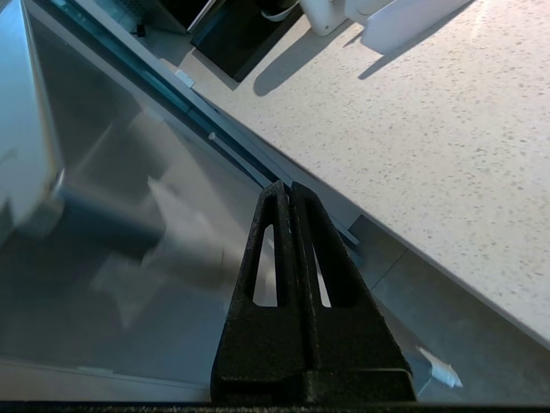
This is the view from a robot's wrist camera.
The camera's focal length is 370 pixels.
1. How far away from the viewer does the speckled counter seen at x=462, y=172 sit?
364 millimetres
2. How far into the scene is the point at x=208, y=77, counting from the camera?
788 millimetres
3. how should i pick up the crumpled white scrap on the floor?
pinch it gently from above
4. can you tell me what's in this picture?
a black gripper points toward the edge of a pale speckled counter, with a shiny grey surface on the left, some dark and white items at the top, and a white scrap on the floor.
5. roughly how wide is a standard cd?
about 12 cm across
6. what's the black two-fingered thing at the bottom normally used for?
it's a gripper, used for grasping and picking up objects.
